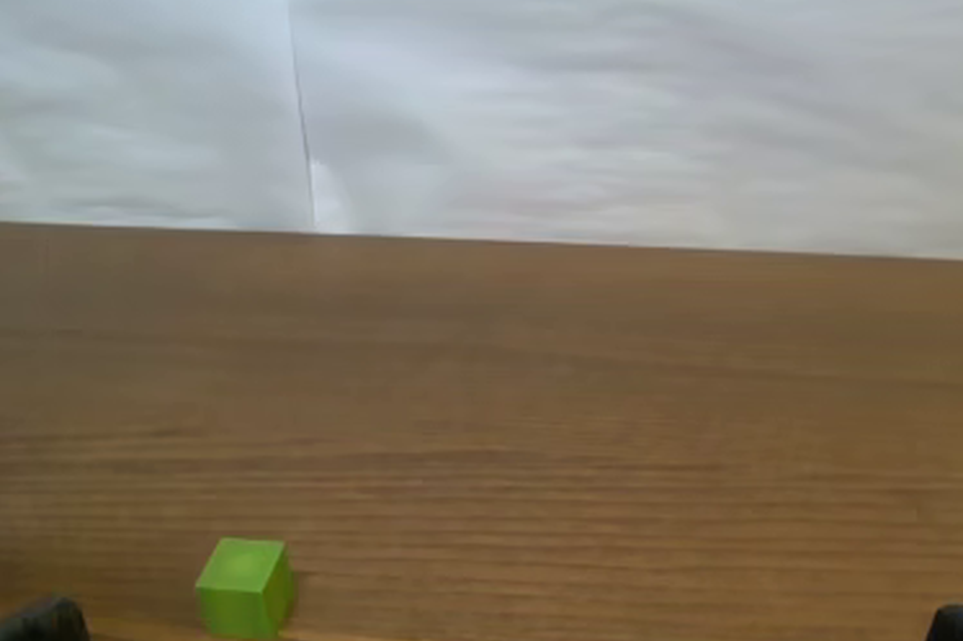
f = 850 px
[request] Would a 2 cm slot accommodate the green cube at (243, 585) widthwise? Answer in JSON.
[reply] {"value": false}
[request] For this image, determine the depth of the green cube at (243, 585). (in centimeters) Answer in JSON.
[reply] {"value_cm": 30.4}
